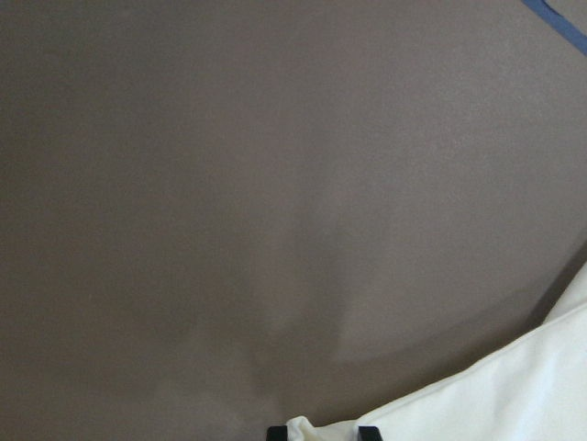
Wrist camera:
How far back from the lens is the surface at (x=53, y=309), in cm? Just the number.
16.2
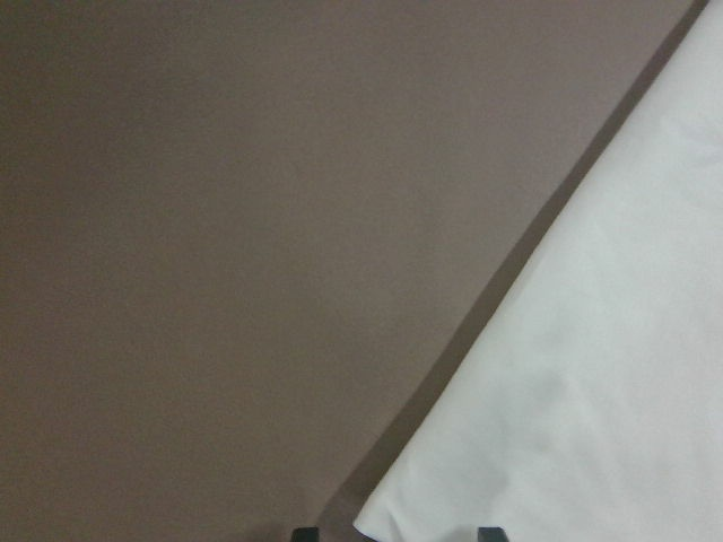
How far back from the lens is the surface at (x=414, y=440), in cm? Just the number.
16.8
